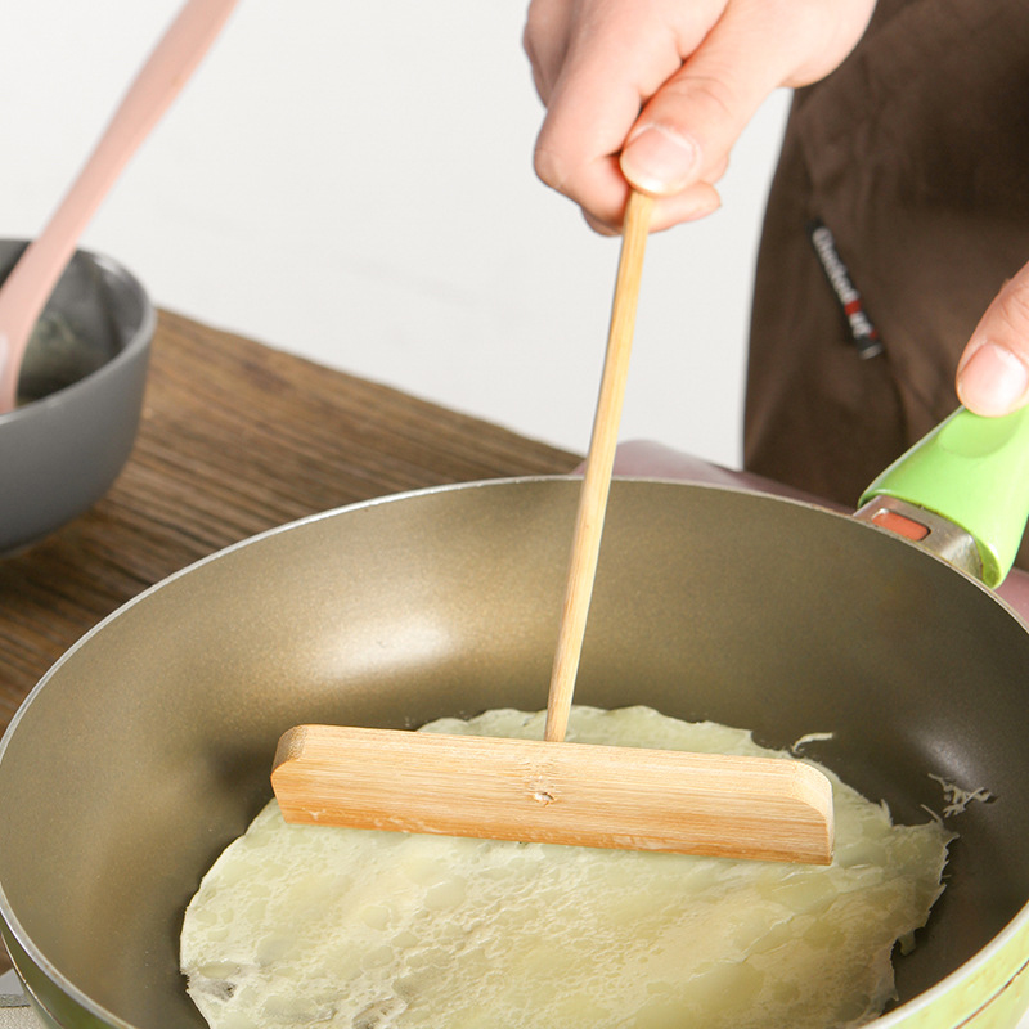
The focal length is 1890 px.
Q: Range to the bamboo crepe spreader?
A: roughly 407 millimetres
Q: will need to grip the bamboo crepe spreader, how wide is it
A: roughly 120 millimetres
